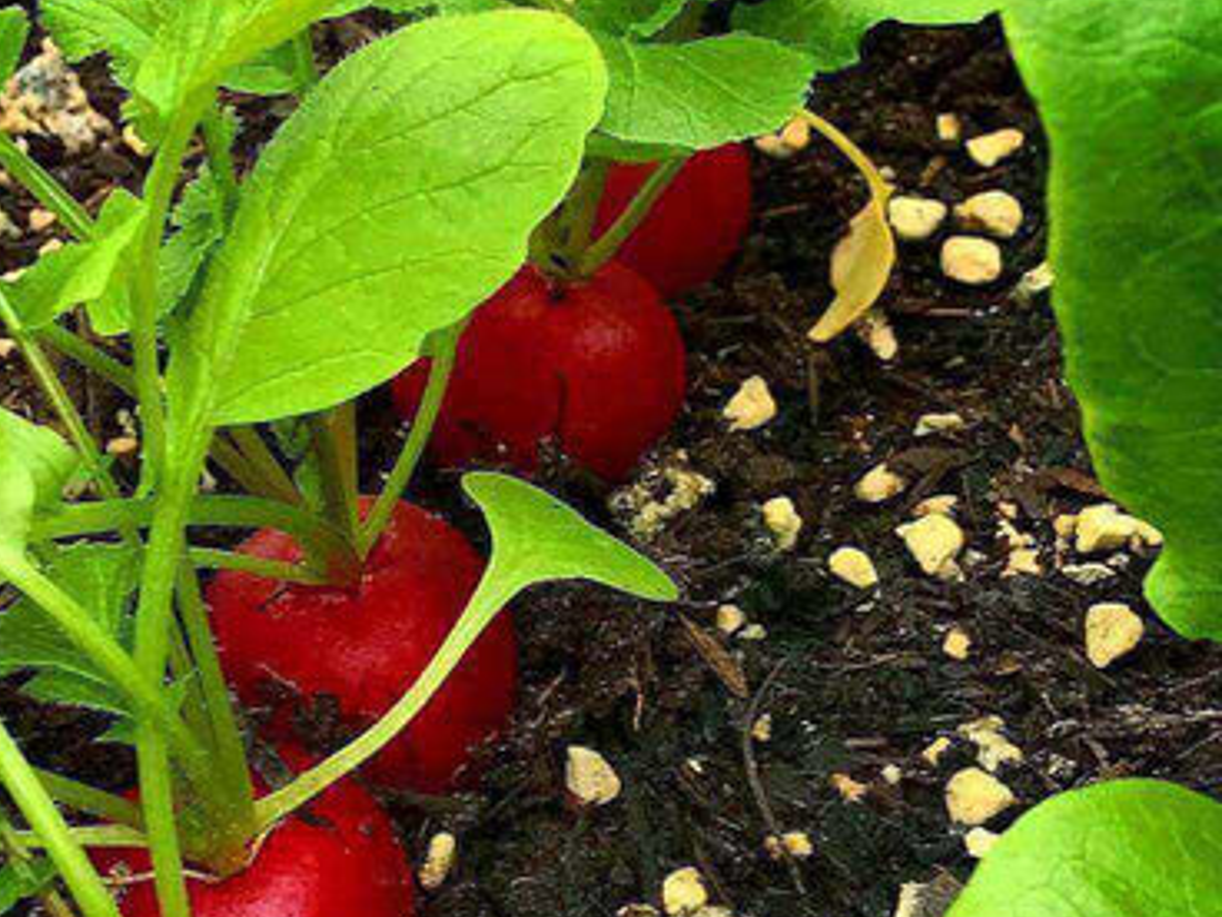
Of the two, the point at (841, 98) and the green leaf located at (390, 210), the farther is the point at (841, 98).
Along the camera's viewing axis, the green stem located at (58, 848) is 23 cm out.
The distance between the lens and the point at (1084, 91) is 20 cm.
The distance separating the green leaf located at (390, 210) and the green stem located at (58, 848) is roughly 5 cm.
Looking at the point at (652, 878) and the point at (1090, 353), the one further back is the point at (652, 878).
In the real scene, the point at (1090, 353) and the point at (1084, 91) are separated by 2 cm, point to point.
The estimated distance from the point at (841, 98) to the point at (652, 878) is 11 cm.
